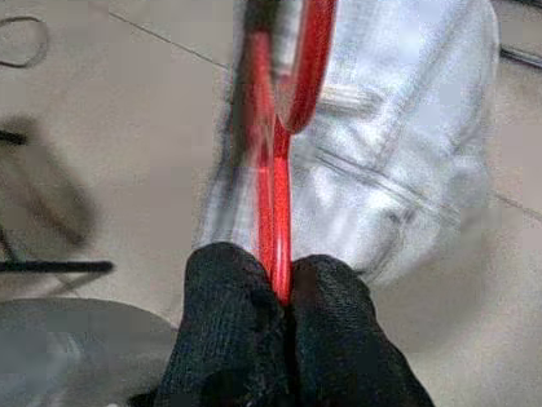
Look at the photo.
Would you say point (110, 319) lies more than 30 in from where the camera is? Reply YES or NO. NO
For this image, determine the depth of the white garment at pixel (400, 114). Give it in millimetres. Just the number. 277
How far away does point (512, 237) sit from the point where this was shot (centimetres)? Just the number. 85.8
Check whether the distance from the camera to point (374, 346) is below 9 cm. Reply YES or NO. YES
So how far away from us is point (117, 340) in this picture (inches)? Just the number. 16.4
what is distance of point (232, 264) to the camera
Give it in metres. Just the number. 0.080
